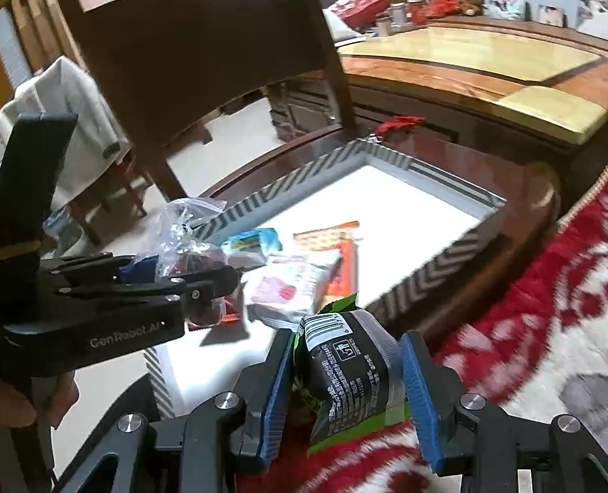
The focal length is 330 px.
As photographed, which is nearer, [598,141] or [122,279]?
[122,279]

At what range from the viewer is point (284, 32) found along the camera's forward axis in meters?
0.433

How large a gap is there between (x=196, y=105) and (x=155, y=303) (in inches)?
15.40

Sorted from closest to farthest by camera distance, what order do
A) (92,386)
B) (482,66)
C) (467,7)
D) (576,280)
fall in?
(576,280) < (482,66) < (92,386) < (467,7)

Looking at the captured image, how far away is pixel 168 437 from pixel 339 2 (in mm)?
1801

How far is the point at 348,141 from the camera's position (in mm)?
510

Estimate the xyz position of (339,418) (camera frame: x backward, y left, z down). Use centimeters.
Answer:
(-10.1, -1.1, 5.8)

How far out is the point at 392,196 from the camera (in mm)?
354

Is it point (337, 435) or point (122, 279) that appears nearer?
point (337, 435)

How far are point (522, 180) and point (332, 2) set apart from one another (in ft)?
8.724

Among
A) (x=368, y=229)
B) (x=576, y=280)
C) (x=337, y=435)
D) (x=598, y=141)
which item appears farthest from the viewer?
(x=598, y=141)

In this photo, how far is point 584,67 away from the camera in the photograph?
512 millimetres

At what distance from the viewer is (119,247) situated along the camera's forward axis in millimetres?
1385

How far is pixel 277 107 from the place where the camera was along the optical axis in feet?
4.744

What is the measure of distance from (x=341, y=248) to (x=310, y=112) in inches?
40.63

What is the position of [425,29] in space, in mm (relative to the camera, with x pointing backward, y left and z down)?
(-1111, -475, -930)

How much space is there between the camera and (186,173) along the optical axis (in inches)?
69.86

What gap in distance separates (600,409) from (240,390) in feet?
0.752

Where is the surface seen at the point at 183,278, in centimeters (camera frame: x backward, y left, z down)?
(-17.7, 6.8, 1.7)

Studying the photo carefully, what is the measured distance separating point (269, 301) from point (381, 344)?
5.44 inches

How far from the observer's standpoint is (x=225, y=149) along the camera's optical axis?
1.838m

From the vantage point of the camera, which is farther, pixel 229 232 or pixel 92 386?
pixel 92 386

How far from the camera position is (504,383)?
0.178 meters
